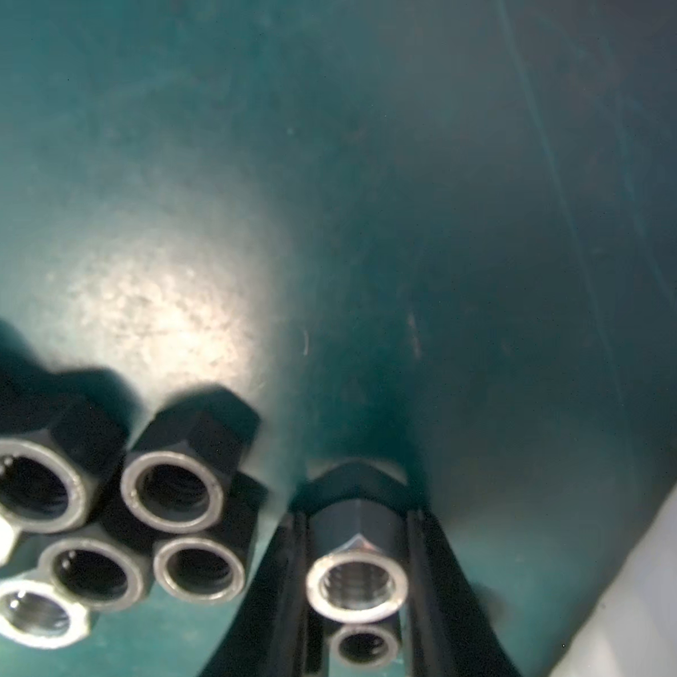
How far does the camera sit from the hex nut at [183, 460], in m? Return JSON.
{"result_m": 0.074}
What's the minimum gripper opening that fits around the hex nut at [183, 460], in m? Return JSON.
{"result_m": 0.021}
